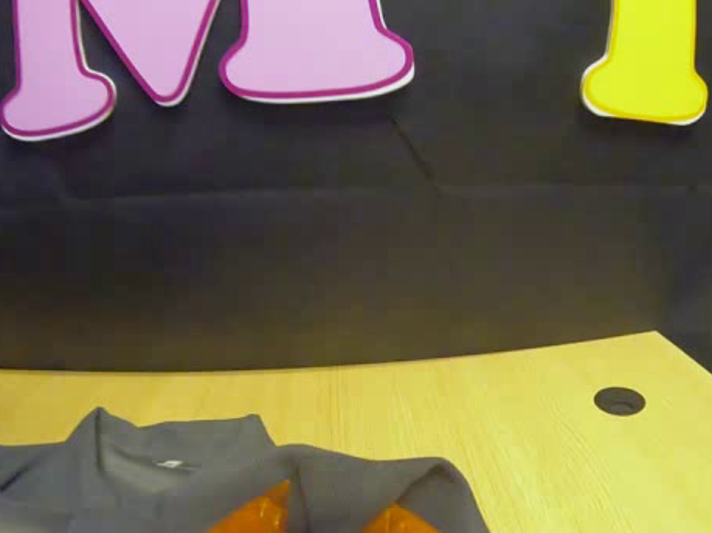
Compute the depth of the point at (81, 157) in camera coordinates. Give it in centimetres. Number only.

38.0

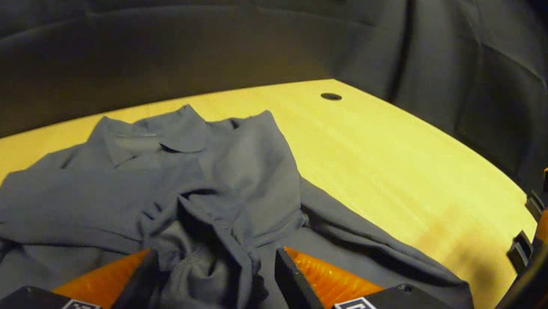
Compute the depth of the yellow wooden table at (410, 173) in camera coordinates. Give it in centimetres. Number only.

34.2

